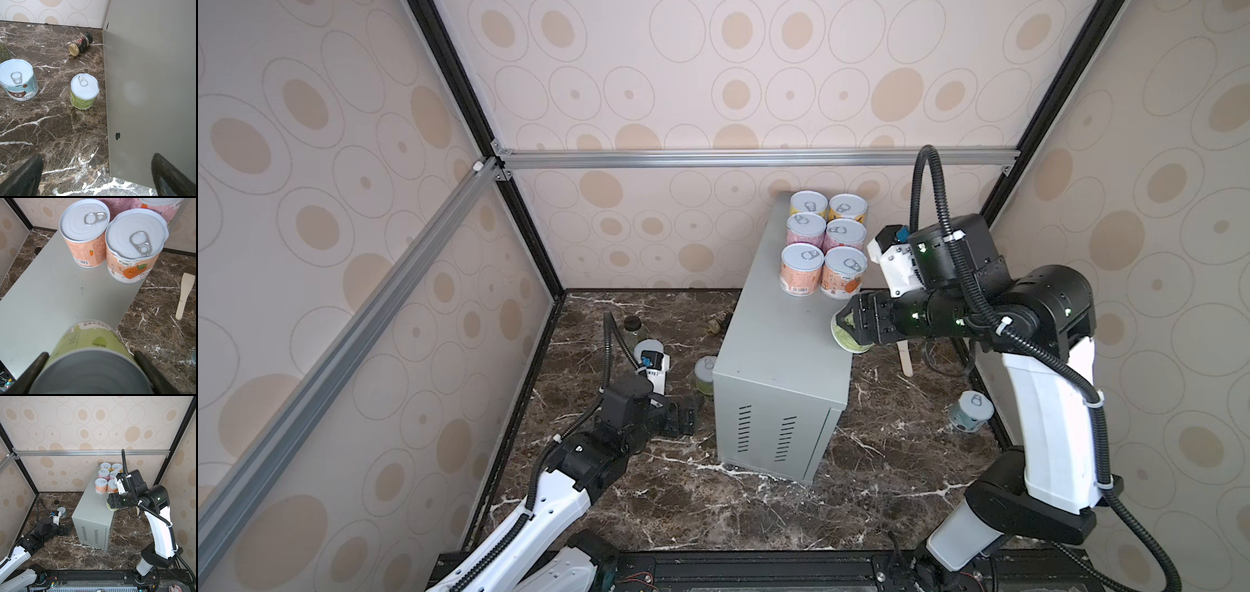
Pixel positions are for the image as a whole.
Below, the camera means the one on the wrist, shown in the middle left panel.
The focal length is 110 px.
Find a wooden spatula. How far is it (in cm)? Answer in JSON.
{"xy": [183, 294], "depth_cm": 49.1}
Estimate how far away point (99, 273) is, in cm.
19.9
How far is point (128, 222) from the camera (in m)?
0.145
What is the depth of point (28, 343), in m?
0.183
